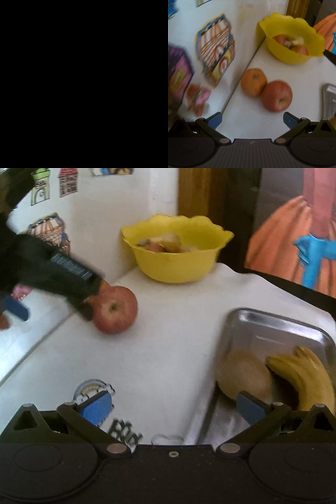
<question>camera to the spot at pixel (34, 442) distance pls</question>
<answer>around 4.8 cm</answer>
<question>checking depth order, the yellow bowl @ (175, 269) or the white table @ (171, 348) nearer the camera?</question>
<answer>the white table</answer>
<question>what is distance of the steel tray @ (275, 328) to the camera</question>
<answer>around 30.1 cm</answer>
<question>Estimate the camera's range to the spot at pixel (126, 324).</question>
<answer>around 27.0 cm</answer>
